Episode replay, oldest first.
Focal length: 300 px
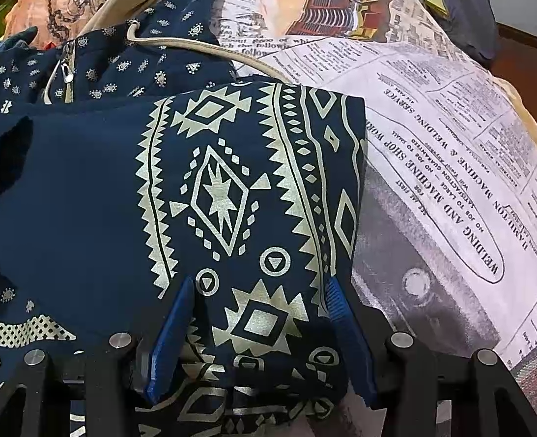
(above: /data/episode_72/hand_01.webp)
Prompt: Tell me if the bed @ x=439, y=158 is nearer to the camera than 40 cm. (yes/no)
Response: Yes.

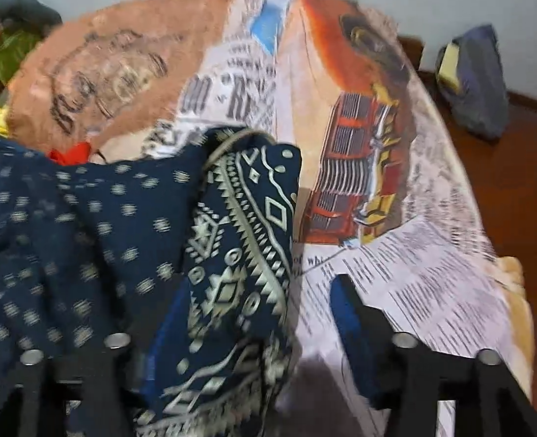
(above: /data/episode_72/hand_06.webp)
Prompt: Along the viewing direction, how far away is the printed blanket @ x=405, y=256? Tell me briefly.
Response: Roughly 23.9 cm from the viewpoint.

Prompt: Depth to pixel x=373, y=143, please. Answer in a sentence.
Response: That's 34.6 cm.

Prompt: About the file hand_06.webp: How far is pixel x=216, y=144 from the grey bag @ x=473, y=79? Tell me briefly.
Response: ~119.1 cm

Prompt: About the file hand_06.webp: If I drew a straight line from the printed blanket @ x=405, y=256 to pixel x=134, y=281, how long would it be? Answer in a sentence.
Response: The distance is about 21.6 cm.

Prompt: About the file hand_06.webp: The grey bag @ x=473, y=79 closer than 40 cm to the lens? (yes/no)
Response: No.

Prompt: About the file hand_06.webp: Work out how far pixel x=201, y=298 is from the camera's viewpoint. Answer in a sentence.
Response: Pixel x=201, y=298 sits about 18.6 cm away.

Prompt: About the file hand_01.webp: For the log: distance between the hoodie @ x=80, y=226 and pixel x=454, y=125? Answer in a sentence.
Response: My estimate is 22.2 cm.

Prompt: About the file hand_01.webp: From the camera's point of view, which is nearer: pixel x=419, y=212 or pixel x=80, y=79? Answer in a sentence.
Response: I'd say pixel x=419, y=212.

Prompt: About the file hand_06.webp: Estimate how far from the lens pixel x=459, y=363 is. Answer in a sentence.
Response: It's about 6.5 cm away.

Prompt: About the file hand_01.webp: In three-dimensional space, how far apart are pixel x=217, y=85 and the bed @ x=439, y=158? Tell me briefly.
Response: About 12.9 cm apart.

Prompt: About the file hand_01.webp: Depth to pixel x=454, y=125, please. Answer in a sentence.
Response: The depth is 16.0 cm.

